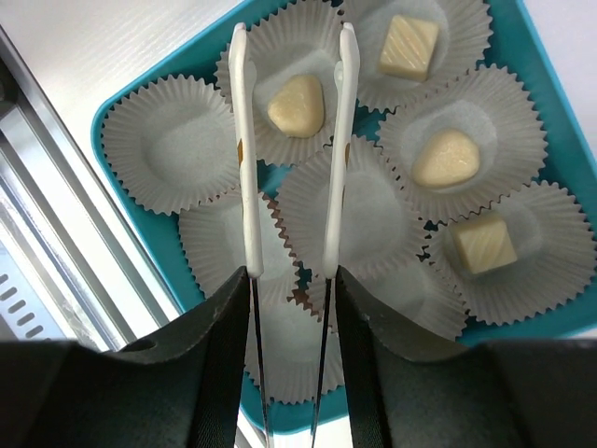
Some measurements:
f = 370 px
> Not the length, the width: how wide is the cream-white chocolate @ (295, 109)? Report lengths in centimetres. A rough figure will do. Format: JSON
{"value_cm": 3}
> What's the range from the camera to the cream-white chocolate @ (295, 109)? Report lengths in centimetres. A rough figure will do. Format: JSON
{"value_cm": 18}
